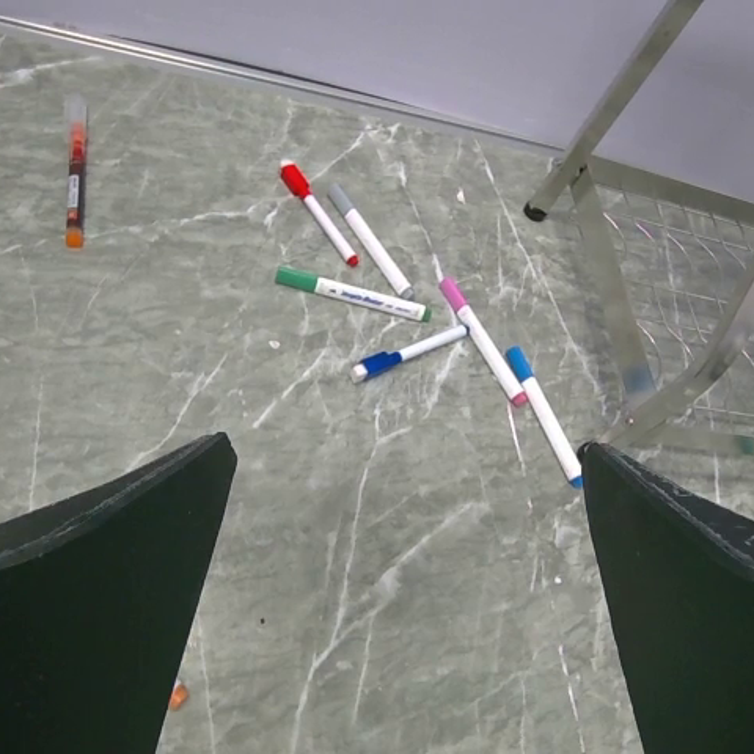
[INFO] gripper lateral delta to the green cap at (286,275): left by 10.4 cm
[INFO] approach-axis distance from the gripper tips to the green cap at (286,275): 27.0 cm
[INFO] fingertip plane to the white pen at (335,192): 37.0 cm
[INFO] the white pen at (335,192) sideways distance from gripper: left by 7.9 cm
